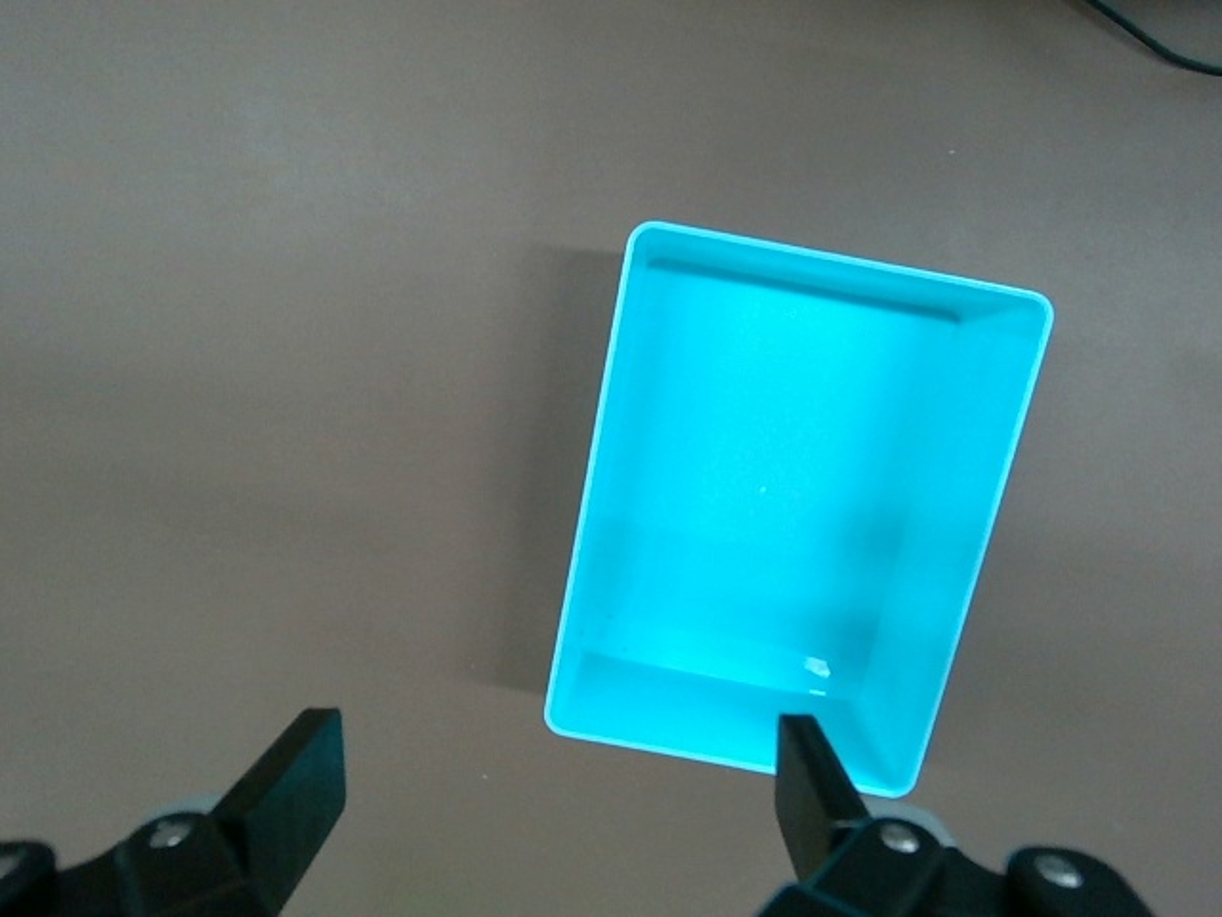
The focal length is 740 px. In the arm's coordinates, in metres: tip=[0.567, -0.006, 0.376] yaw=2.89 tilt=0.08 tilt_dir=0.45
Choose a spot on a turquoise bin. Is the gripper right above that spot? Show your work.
Turquoise bin: at (812, 411)
Going straight down, the gripper lands at: (628, 456)
Offset right in the picture ~ 0.131 m
Offset up in the picture ~ 0.032 m
Picture right, in the arm's axes = (cos(yaw), sin(yaw)) = (cos(2.89), sin(2.89)) = (-0.969, 0.249)
Picture up, in the arm's axes = (-sin(yaw), cos(yaw)) = (-0.249, -0.969)
Move = offset right * picture right + offset up * picture up = 0.131 * (-0.969, 0.249) + 0.032 * (-0.249, -0.969) = (-0.135, 0.002) m
Target = tip + move = (0.567, -0.006) + (-0.135, 0.002) = (0.432, -0.004) m
Length of the move = sqrt((-0.135)**2 + 0.002**2) = 0.135 m
Lined up (within 0.02 m)? 0.135 >= 0.02, so no
